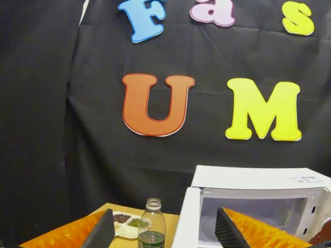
Query: What's the camera depth reading for point (262,164)? Round it.
Result: 0.80m
Query: depth from camera for point (167,30)
Round it.
Result: 0.90m
Query: How far is point (9,121) from where the picture was taken? Round it.
Result: 0.61m
Query: Along the viewing direction, how far away is point (170,156)? Round it.
Result: 0.84m
Query: Which of point (309,206) or point (93,101) is the shorter distance from the camera?
Result: point (309,206)
